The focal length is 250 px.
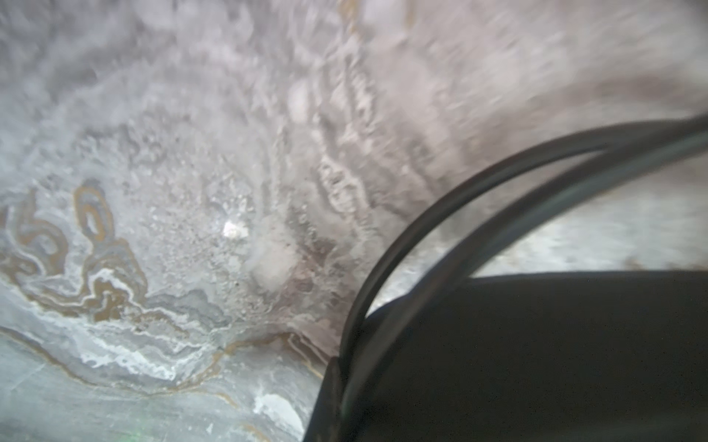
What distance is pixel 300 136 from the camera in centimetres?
7.5

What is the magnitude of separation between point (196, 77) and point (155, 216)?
0.137ft

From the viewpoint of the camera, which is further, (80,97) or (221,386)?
(221,386)

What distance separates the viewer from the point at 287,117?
0.239 ft

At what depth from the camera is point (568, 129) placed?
8.0 cm

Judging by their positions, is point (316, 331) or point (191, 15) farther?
point (316, 331)

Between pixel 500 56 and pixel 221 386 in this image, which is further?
pixel 221 386

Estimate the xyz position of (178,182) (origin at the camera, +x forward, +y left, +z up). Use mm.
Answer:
(76, 52, 13)

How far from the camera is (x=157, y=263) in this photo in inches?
3.30

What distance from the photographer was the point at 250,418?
10.8cm

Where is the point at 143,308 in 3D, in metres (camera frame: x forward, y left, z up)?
(0.088, 0.072, -0.027)

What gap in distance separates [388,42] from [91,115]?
85mm

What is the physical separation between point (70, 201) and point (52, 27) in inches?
1.71

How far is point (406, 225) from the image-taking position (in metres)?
0.09

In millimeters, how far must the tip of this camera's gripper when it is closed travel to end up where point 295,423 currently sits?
42

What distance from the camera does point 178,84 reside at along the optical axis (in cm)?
6.9

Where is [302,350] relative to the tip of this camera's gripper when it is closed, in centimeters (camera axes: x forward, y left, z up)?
(0.5, 1.7, 0.5)

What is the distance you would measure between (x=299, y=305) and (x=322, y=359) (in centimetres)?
2.6

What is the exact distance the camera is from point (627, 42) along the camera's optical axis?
2.88 inches

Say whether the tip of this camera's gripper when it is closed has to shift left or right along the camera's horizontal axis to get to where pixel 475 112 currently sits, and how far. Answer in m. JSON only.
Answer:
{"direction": "right", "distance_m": 0.040}

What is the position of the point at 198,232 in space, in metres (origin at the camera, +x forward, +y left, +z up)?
(0.082, 0.049, -0.002)

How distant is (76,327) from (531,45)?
0.17 m

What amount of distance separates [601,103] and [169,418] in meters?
0.19

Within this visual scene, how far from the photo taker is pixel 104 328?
0.09 metres

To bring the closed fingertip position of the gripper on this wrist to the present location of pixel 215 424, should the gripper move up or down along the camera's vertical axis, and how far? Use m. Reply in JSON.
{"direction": "down", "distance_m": 0.029}
